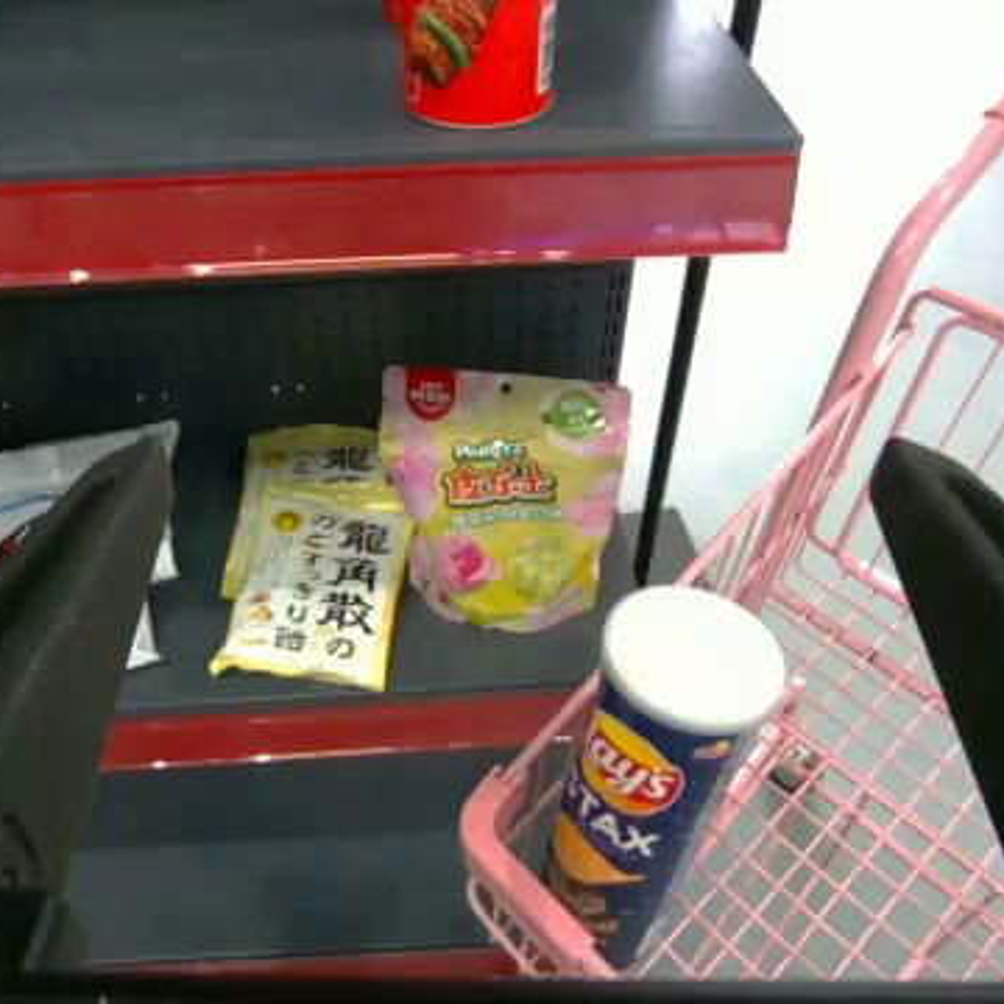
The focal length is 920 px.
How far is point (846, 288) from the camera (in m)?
2.087
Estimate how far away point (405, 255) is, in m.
0.384
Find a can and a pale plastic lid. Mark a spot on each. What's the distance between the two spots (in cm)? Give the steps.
Can: at (489, 87), depth ≈ 37.6 cm
Pale plastic lid: at (693, 656), depth ≈ 32.7 cm
Difference across the image ≈ 23.7 cm
Depth difference = 37.6 - 32.7 = 4.9 cm
Total distance = sqrt(difference across the image^2 + depth difference^2) = sqrt(23.7^2 + 4.9^2) = 24.2 cm
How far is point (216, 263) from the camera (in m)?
0.382
